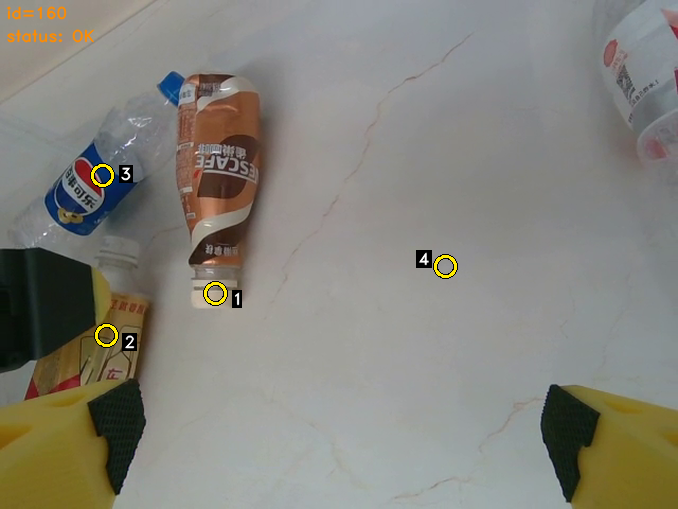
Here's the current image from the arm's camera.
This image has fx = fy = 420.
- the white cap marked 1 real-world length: 0.031 m
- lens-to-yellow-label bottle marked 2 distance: 0.302 m
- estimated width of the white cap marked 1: 0.019 m
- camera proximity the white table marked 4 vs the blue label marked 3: the white table
